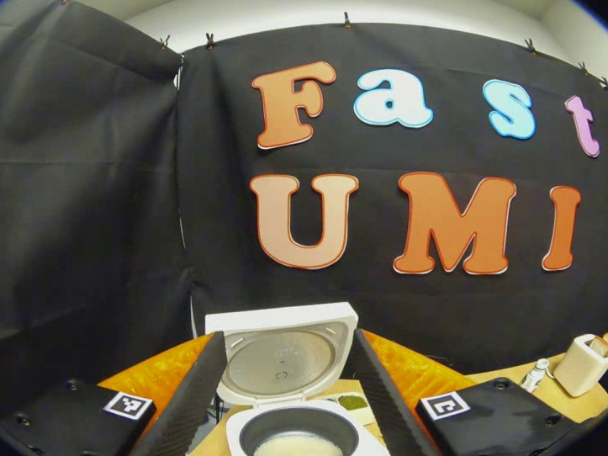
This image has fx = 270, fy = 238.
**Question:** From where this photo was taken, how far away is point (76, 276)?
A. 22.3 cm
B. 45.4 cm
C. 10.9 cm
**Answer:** B. 45.4 cm

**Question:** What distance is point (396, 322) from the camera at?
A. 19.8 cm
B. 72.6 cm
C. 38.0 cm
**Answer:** B. 72.6 cm

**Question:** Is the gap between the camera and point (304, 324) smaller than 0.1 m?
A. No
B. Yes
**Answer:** A. No

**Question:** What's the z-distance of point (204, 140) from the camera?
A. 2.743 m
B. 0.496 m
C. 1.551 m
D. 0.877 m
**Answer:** D. 0.877 m

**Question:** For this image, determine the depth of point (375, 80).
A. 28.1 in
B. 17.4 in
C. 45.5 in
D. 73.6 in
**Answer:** A. 28.1 in

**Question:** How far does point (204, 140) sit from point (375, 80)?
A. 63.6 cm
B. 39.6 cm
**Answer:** A. 63.6 cm

